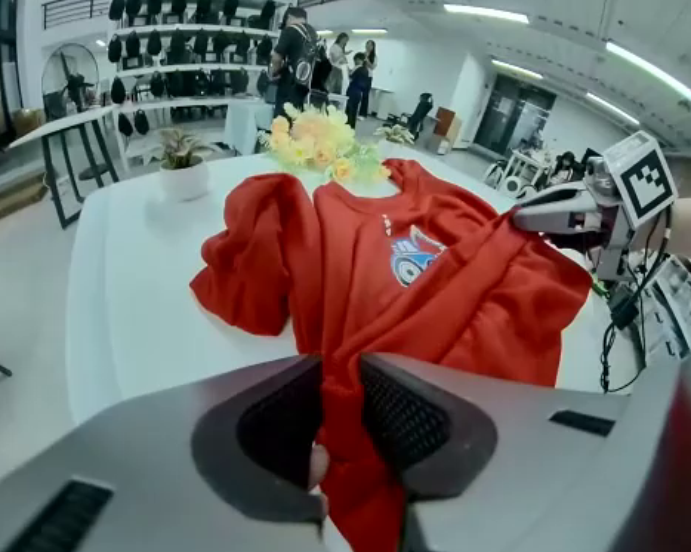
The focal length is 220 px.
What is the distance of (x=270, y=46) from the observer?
1.695m

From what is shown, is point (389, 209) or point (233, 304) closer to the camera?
point (233, 304)

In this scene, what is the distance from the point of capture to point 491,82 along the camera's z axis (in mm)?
4036

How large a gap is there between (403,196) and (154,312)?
33.2 cm

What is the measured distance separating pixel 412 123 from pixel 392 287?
3894 millimetres

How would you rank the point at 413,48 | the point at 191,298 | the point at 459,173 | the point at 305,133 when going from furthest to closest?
the point at 413,48 > the point at 459,173 > the point at 305,133 > the point at 191,298

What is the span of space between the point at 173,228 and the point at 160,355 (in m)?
0.142

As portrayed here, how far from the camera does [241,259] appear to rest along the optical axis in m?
0.145

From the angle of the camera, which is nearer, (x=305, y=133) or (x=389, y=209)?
(x=389, y=209)

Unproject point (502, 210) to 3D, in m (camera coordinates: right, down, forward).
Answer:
(0.358, -0.138, 0.430)

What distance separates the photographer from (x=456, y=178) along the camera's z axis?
0.516 m

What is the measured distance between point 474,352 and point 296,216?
172mm

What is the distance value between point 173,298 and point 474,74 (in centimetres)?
657.8

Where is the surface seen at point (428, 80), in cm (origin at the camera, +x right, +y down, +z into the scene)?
(195.7, -443.3, 376.7)

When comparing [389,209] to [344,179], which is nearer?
[389,209]

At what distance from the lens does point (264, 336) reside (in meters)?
0.153

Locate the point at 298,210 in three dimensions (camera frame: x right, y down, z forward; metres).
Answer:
(-0.039, -0.053, 0.174)

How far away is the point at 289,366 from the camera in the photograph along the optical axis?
93mm

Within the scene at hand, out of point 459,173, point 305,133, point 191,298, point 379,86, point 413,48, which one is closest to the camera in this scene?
point 191,298

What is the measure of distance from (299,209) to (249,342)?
10.9 centimetres

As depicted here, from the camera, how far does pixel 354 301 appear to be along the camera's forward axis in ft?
0.517

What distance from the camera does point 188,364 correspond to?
0.126m

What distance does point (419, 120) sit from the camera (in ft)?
9.820
